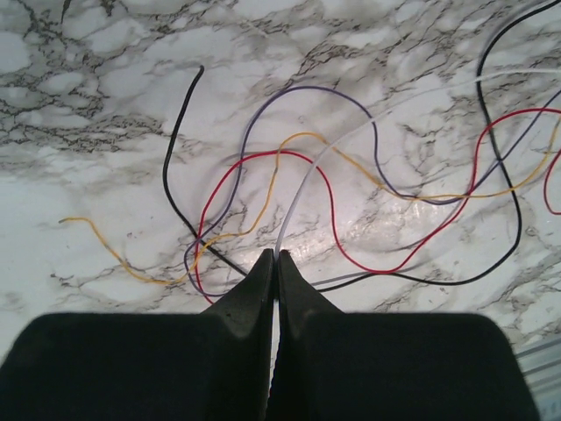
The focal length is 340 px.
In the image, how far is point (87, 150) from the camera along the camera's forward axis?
0.717ft

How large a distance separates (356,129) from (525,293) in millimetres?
234

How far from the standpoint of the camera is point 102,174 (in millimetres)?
225

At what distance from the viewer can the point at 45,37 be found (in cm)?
19.5

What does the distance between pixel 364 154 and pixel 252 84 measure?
9.3cm

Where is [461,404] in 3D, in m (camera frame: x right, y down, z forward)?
(0.015, 0.016, 0.028)

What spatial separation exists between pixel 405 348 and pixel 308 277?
0.812 ft

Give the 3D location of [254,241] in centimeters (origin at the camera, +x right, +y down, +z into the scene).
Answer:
(-1.9, 2.2, 25.8)

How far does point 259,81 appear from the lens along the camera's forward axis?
0.221 meters

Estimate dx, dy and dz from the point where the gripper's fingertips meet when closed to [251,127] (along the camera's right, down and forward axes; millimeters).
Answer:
(-13, -74, 79)

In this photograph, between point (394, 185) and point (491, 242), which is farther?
point (491, 242)

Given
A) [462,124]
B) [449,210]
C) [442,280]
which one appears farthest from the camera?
[442,280]

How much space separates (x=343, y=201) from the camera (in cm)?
25.8

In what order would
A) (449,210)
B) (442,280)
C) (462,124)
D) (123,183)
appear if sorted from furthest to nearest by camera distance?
(442,280)
(449,210)
(462,124)
(123,183)

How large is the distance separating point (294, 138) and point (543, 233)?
240 mm

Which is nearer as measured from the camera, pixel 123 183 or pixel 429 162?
pixel 123 183

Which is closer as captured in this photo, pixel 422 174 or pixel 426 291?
pixel 422 174

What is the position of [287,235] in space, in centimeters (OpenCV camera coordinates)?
(0.5, 1.8, 26.0)

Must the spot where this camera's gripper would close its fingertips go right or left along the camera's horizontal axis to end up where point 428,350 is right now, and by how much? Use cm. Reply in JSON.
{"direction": "right", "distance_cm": 2.0}

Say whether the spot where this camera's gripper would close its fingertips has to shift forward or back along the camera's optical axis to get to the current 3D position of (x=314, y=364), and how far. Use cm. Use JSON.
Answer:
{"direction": "back", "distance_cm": 11.9}

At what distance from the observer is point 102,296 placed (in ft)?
0.832

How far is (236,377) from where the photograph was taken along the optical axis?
47 millimetres

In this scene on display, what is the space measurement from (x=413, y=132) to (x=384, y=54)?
58 mm

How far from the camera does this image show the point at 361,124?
0.240 meters

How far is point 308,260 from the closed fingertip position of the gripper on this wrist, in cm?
12.6

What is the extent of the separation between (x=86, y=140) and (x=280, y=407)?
0.210m

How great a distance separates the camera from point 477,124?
0.254 meters
